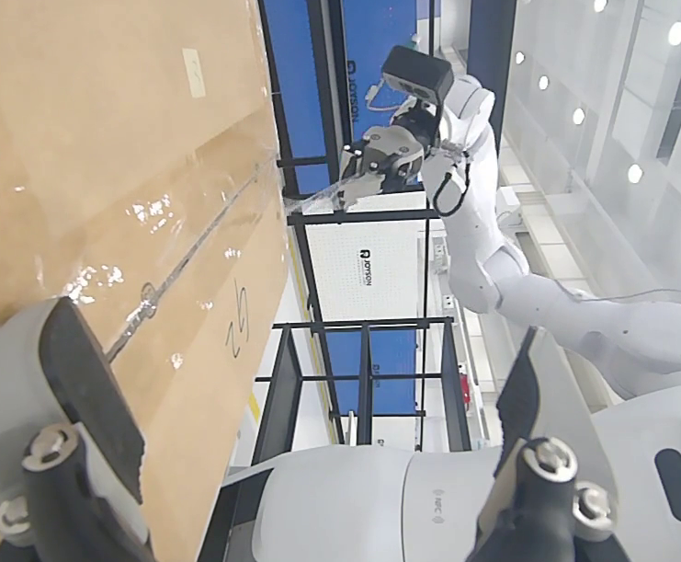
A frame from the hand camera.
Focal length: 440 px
Of the point at [365, 237] and the point at [541, 93], the one in front from the camera's view is the point at [365, 237].
Of the point at [274, 401] and the point at [676, 8], nearest the camera position is the point at [274, 401].
The distance from the camera to the point at [392, 5] is 8.7 feet.
Of the point at [345, 509] and the point at [624, 136], the one farther from the camera is the point at [624, 136].
